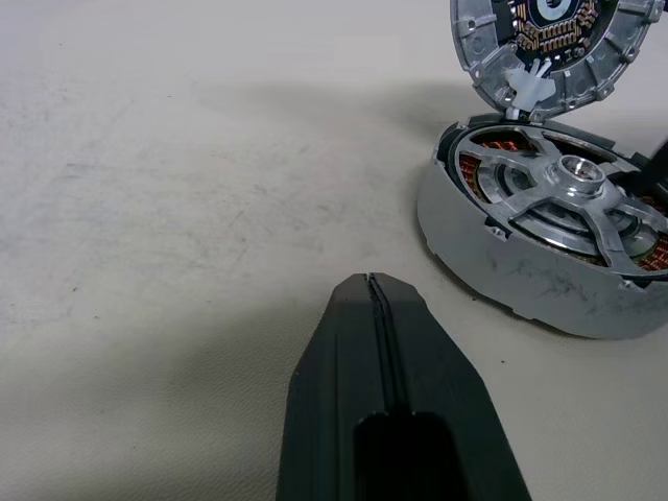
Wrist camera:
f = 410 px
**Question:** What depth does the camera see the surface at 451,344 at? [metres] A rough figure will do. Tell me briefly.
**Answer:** 0.07m or so.

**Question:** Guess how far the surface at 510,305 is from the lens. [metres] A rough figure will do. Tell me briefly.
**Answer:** Depth: 0.12m.

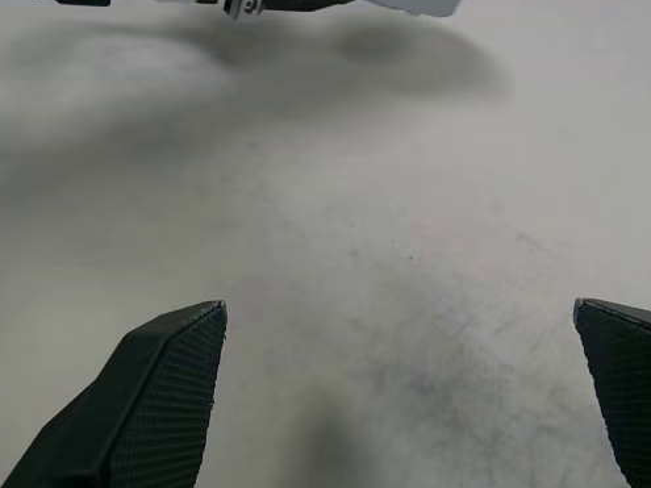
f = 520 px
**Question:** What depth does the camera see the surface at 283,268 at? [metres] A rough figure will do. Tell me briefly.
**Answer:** 0.17m or so.

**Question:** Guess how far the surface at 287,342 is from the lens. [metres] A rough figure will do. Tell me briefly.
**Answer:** Depth: 0.15m.

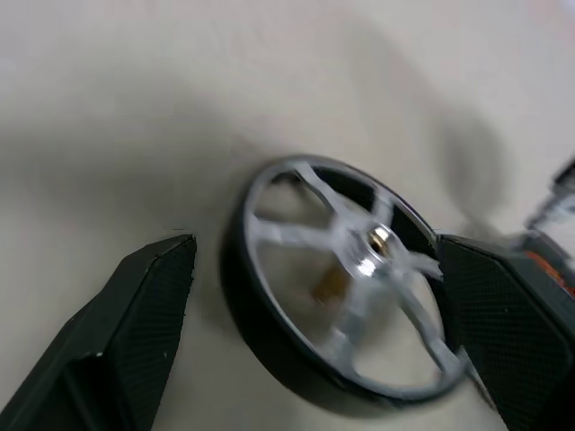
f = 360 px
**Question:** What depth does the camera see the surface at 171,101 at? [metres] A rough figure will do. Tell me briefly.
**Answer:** 0.12m or so.

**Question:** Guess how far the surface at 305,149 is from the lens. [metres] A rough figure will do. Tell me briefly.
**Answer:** Depth: 0.14m.

